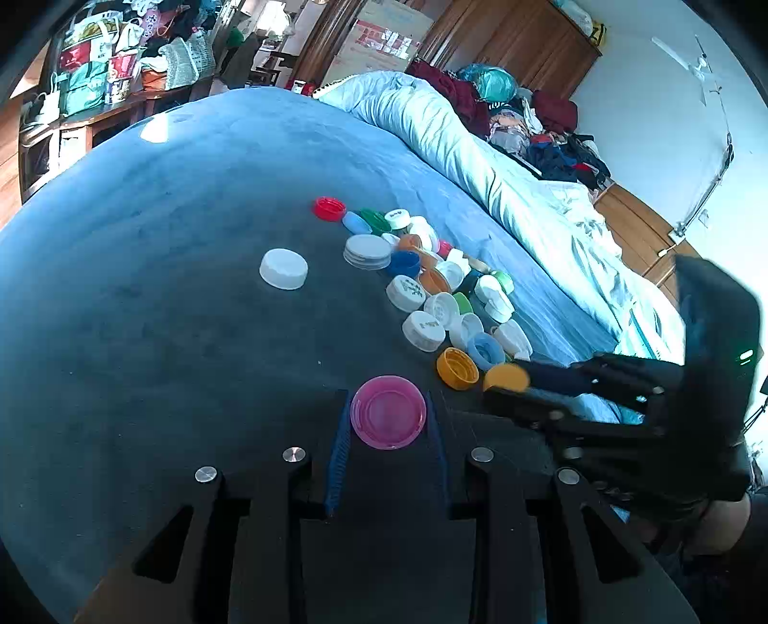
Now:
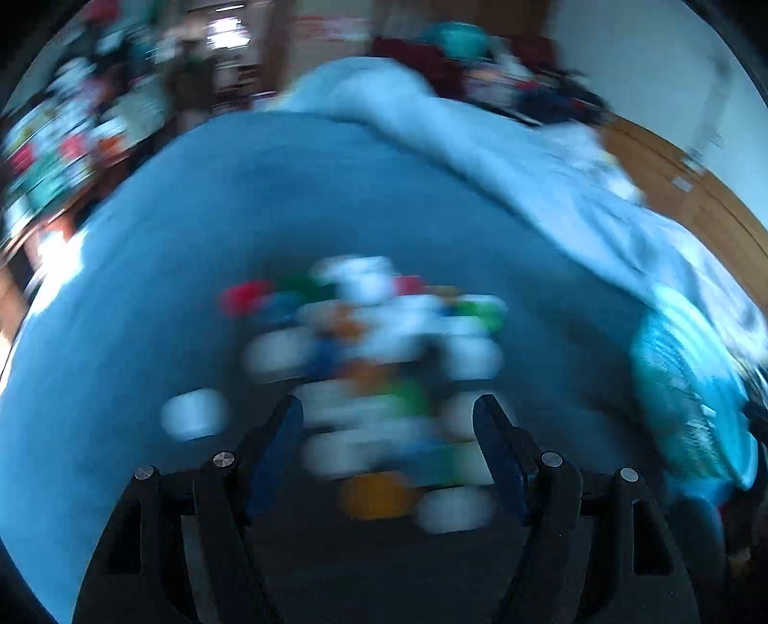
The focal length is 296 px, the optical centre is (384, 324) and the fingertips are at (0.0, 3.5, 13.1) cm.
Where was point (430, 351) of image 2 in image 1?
[468, 288]
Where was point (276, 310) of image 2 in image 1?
[362, 226]
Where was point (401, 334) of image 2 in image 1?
[454, 269]
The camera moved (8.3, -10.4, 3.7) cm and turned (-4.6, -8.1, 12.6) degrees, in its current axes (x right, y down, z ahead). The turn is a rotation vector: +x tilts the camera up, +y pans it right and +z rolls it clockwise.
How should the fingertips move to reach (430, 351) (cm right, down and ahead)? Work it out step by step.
Same point in image 1: (468, 288)
Lens distortion: small
Without the rotation = (468, 288) rotated by (4.6, 8.1, -12.6) degrees = (503, 238)
Shift in y = 238 - 351 = -113 px
Pixels from centre = 238 - 324 = -86 px
Depth = (focal length × move down - pixels from centre × move ahead) / shift = (296 × (-10.4) - (-86) × 3.7) / (-113) = (-3078.4 - (-318.2)) / (-113) = -2760.2 / (-113) = 24.4 cm
Right of the camera = (x - centre x) × depth / focal length = (430 - 384) × 24.4 / 296 = 3.8 cm
Down from the camera = (y - centre y) × depth / focal length = (351 - 324) × 24.4 / 296 = 2.2 cm
Offset = (right, down, depth) - fingertips = (3.8, 2.2, 24.4) - (0.0, 3.5, 13.1) = (3.8, -1.3, 11.3) cm
Would the fingertips close on that exact spot? no
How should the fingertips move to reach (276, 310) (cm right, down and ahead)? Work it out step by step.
Same point in image 1: (362, 226)
Lens distortion: small
Without the rotation = (362, 226) rotated by (4.6, 8.1, -12.6) degrees = (380, 202)
Shift in y = 202 - 310 = -108 px
Pixels from centre = 202 - 324 = -122 px
Depth = (focal length × move down - pixels from centre × move ahead) / shift = (296 × (-10.4) - (-122) × 3.7) / (-108) = (-3078.4 - (-451.4)) / (-108) = -2627 / (-108) = 24.3 cm
Right of the camera ≈ -9.4 cm
Down from the camera ≈ -1.2 cm
Offset = (right, down, depth) - fingertips = (-9.4, -1.2, 24.3) - (0.0, 3.5, 13.1) = (-9.4, -4.7, 11.2) cm
Would the fingertips close on that exact spot? no
